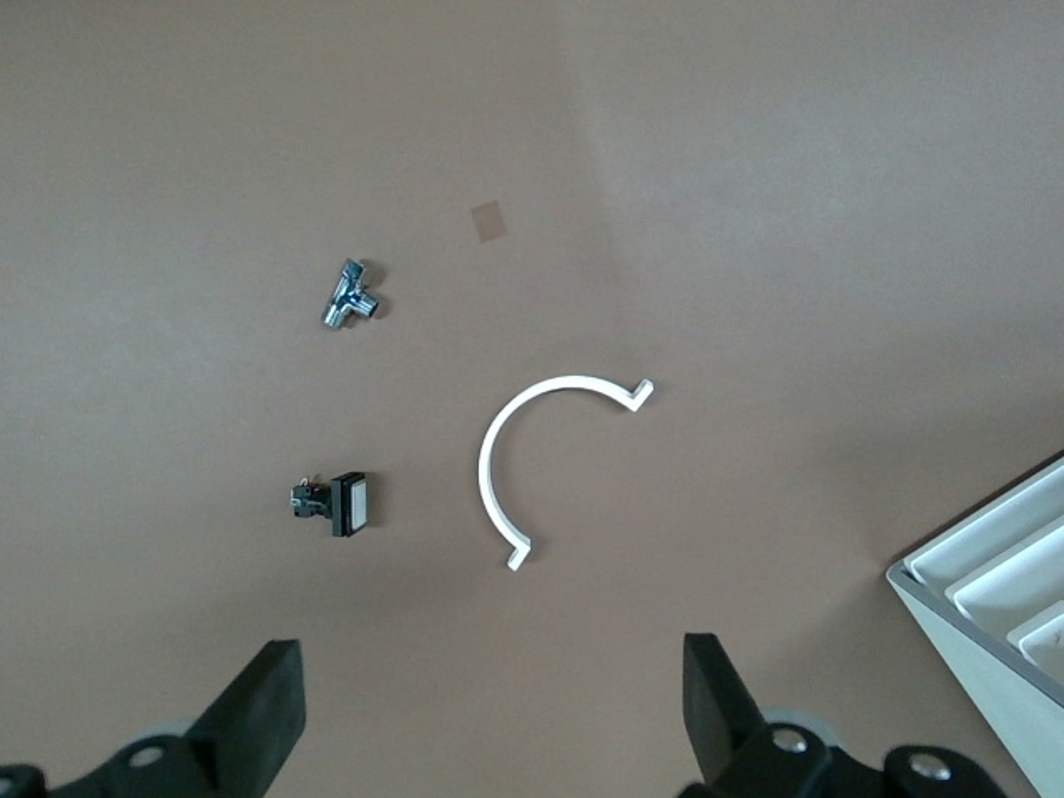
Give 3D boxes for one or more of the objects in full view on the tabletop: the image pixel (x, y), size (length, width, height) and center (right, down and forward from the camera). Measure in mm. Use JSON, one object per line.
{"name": "white curved plastic part", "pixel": [630, 399], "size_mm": [194, 92, 22], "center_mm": [8, 41, 550]}

